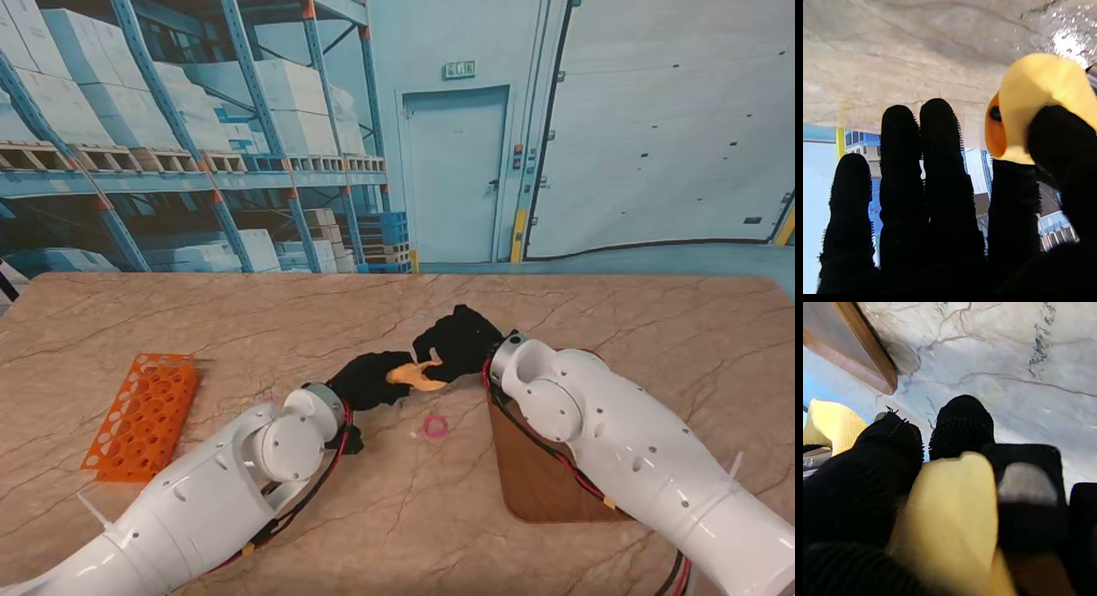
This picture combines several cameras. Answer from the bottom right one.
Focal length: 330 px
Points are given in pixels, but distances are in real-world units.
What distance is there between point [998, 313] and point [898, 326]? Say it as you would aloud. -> Ten centimetres.
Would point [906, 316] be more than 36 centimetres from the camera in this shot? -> No.
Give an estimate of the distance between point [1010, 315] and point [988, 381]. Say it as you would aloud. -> Six centimetres.
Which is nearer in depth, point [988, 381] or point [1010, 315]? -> Point [1010, 315].
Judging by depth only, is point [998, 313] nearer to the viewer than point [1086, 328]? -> No.
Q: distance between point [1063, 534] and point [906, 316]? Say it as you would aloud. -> Sixteen centimetres.
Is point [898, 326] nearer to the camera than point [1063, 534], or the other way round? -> Point [1063, 534].
